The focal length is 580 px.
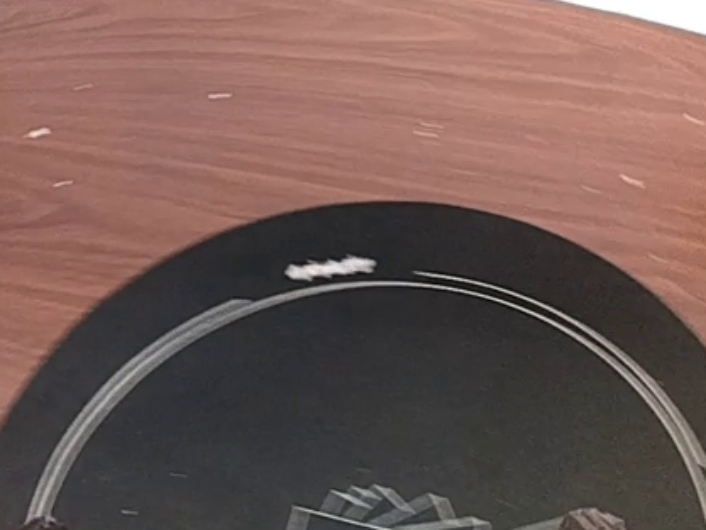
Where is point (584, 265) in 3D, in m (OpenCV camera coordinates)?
(0.136, 0.001, 0.320)

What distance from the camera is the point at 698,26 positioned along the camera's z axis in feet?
1.301

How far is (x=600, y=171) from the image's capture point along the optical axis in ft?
1.133

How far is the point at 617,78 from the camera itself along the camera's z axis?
375 millimetres

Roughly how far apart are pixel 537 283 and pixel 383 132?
0.438 feet

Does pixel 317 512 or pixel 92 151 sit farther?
pixel 92 151

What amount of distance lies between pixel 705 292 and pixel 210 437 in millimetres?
304

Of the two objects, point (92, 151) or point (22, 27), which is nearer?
point (92, 151)

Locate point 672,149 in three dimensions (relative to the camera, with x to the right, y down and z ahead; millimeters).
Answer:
(223, -77, 352)

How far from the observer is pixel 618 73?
1.237 ft

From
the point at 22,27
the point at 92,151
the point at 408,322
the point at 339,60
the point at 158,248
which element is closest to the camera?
the point at 408,322

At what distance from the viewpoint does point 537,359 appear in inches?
11.80

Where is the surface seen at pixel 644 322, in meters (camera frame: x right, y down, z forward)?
(0.170, 0.034, 0.305)

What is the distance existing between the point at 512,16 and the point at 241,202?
24.9 cm

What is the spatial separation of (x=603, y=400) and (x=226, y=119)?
28.9cm

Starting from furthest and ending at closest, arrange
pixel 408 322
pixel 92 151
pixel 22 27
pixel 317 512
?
pixel 22 27 > pixel 92 151 > pixel 408 322 > pixel 317 512

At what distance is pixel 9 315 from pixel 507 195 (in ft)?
1.042

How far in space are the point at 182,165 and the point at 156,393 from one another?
0.146 metres

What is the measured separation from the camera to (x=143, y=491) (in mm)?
275

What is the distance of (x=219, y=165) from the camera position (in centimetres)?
35.1

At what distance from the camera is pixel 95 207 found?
342mm

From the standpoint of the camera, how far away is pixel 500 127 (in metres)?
0.359

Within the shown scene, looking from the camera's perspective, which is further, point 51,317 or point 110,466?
point 51,317
